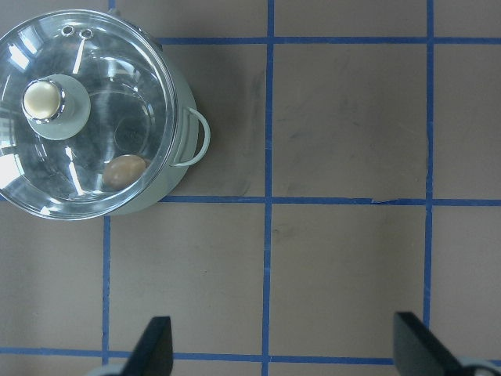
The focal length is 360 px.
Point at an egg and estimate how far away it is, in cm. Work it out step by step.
Pixel: (126, 168)
Edge pixels: (108, 186), (138, 156)
Size in pixels = √((138 − 108)² + (186 − 156)²) = 42 px
Actual size ≈ 5.3 cm
Depth = focal length × actual size / size in pixels = 360 × 5.3 / 42 = 45.4 cm
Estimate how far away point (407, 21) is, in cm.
53.2
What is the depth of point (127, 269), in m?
0.549
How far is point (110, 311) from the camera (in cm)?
55.1
